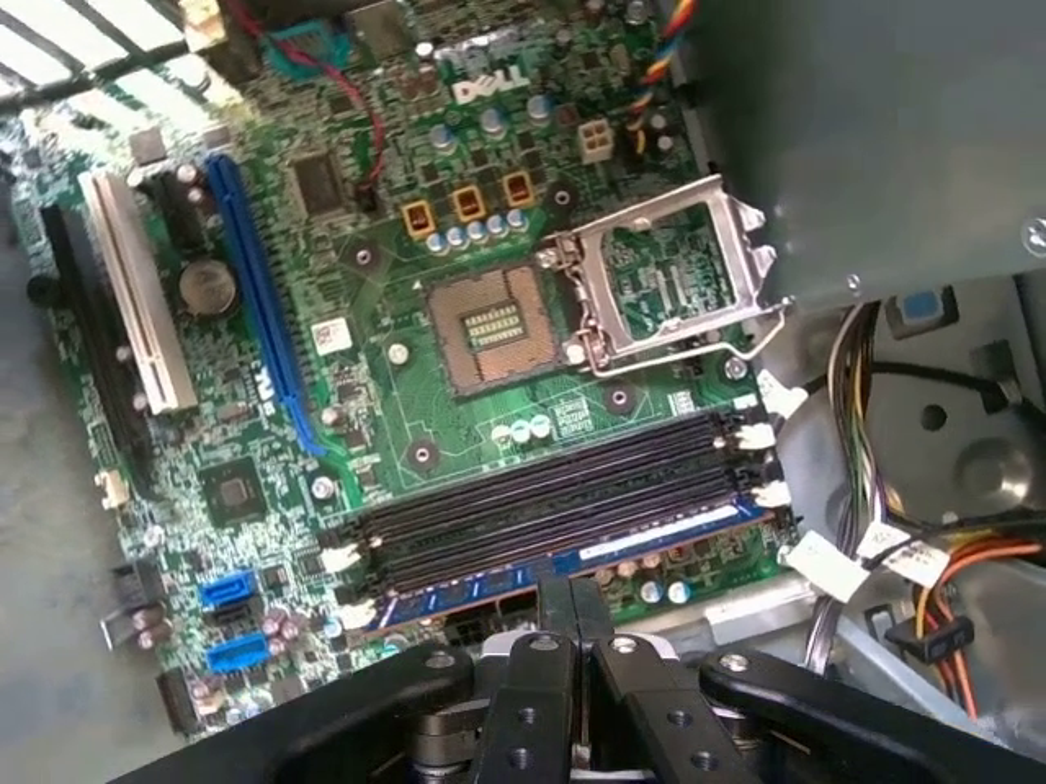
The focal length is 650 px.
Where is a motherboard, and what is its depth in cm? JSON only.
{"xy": [409, 347], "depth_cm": 23.7}
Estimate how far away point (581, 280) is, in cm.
22.9
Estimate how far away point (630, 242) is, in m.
0.233
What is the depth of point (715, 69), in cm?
21.2
